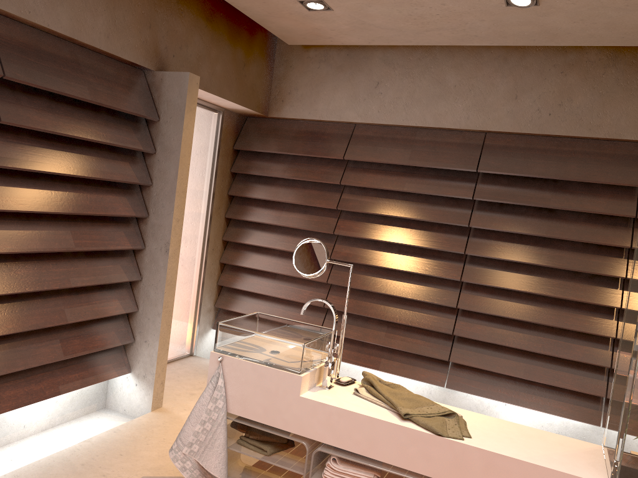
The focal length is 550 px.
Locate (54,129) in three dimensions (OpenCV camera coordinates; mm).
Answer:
(-1245, -518, 2601)

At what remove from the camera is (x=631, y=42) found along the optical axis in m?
3.16

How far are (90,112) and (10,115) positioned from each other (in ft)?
1.66

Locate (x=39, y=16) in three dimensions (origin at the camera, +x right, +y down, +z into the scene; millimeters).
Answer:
(-1278, -1019, 2527)

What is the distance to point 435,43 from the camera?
3659mm

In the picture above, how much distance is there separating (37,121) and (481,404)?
130 inches

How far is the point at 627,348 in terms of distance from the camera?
5.80ft

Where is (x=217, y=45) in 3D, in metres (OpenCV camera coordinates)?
(-0.69, -1.32, 3.75)

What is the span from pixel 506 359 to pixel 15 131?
10.5 feet

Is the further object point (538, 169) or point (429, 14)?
point (538, 169)

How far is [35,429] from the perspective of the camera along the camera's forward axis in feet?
9.73

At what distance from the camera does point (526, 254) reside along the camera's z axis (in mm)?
3649

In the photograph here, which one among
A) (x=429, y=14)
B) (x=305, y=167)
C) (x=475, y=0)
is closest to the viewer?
(x=475, y=0)

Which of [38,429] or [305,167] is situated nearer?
[38,429]

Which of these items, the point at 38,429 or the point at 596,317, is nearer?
the point at 38,429

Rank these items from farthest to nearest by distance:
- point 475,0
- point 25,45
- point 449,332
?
point 449,332, point 475,0, point 25,45

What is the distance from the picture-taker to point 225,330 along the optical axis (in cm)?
227

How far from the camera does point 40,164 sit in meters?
2.57

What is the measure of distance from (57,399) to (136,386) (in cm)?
44

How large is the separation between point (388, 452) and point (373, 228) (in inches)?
89.7

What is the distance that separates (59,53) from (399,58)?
7.66 ft

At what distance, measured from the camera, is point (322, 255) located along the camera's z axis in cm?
247

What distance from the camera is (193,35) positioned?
11.5ft
